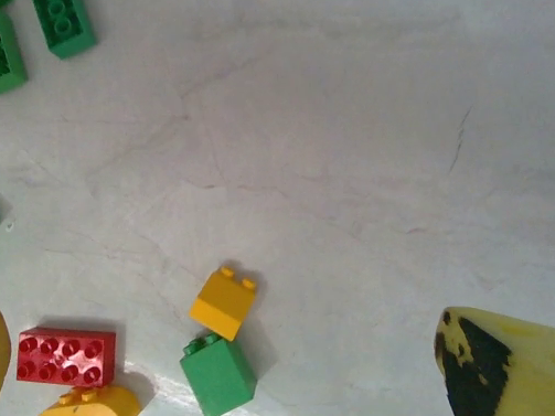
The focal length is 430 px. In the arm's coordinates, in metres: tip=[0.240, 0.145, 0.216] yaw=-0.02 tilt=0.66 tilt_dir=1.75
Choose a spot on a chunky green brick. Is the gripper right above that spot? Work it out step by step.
Chunky green brick: pixel (221, 376)
Going straight down, the gripper lands at: (266, 276)
Gap right in the picture ~ -0.027 m
Gap up in the picture ~ -0.058 m
Picture right, in the arm's axes = (cos(yaw), sin(yaw)) = (cos(-0.02), sin(-0.02)) = (1.000, -0.020)
Picture up, in the arm's axes = (-sin(yaw), cos(yaw)) = (0.020, 1.000)
Move = gap right * picture right + gap up * picture up = -0.027 * (1.000, -0.020) + (-0.058) * (0.020, 1.000) = (-0.028, -0.057) m
Target = tip + move = (0.240, 0.145) + (-0.028, -0.057) = (0.212, 0.088) m
Length of the move = sqrt((-0.028)**2 + (-0.057)**2) = 0.064 m
Lined up (within 0.02 m)? 0.064 >= 0.02, so no
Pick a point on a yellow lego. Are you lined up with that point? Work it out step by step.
Yellow lego: pixel (223, 304)
Going straight down, the gripper lands at: (266, 276)
Gap right in the picture ~ -0.026 m
Gap up in the picture ~ -0.016 m
Picture right, in the arm's axes = (cos(yaw), sin(yaw)) = (cos(-0.02), sin(-0.02)) = (1.000, -0.020)
Picture up, in the arm's axes = (-sin(yaw), cos(yaw)) = (0.020, 1.000)
Move = gap right * picture right + gap up * picture up = -0.026 * (1.000, -0.020) + (-0.016) * (0.020, 1.000) = (-0.026, -0.015) m
Target = tip + move = (0.240, 0.145) + (-0.026, -0.015) = (0.214, 0.130) m
Length of the move = sqrt((-0.026)**2 + (-0.015)**2) = 0.030 m
Lined up (within 0.02 m)? 0.030 >= 0.02, so no
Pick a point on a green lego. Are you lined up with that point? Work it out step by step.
Green lego: pixel (59, 6)
Going straight down, the gripper lands at: (266, 276)
Gap right in the picture ~ -0.150 m
Gap up in the picture ~ 0.202 m
Picture right, in the arm's axes = (cos(yaw), sin(yaw)) = (cos(-0.02), sin(-0.02)) = (1.000, -0.020)
Picture up, in the arm's axes = (-sin(yaw), cos(yaw)) = (0.020, 1.000)
Move = gap right * picture right + gap up * picture up = -0.150 * (1.000, -0.020) + 0.202 * (0.020, 1.000) = (-0.146, 0.205) m
Target = tip + move = (0.240, 0.145) + (-0.146, 0.205) = (0.094, 0.350) m
Length of the move = sqrt((-0.146)**2 + 0.205**2) = 0.252 m
Lined up (within 0.02 m)? 0.252 >= 0.02, so no
